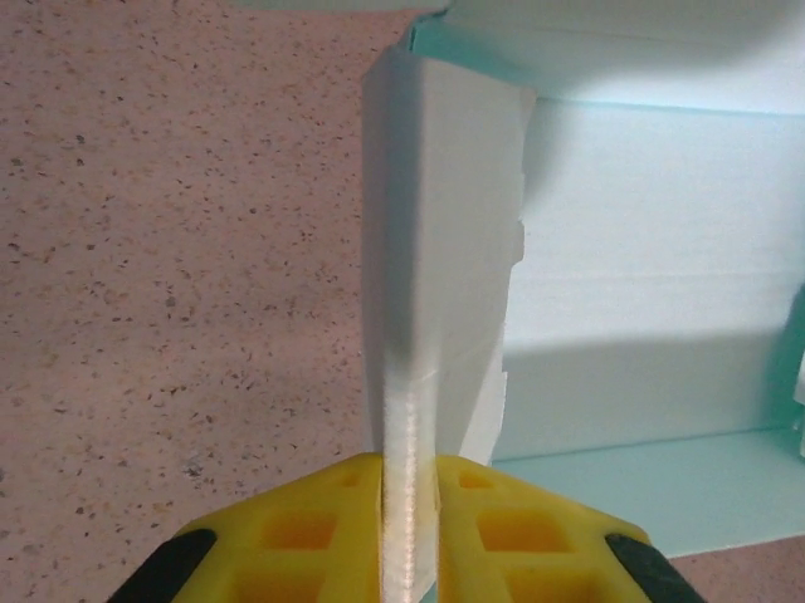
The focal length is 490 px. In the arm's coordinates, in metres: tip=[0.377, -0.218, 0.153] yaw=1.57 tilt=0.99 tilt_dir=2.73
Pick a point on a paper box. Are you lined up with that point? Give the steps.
Paper box: pixel (638, 195)
Going straight down, the gripper lands at: (236, 493)
Offset right in the picture ≈ 0.050 m
Offset up in the picture ≈ 0.067 m
Picture right, in the arm's axes = (cos(yaw), sin(yaw)) = (cos(1.57), sin(1.57)) = (0.001, 1.000)
Picture up, in the arm's axes = (-sin(yaw), cos(yaw)) = (-1.000, 0.001)
Move = offset right × picture right + offset up × picture up = 0.050 × (0.001, 1.000) + 0.067 × (-1.000, 0.001) = (-0.067, 0.050) m
New position = tip + move = (0.377, -0.218) + (-0.067, 0.050) = (0.310, -0.168) m
Length of the move = √((-0.067)² + 0.050²) = 0.084 m
Lined up (within 0.02 m)? 0.084 ≥ 0.02, so no
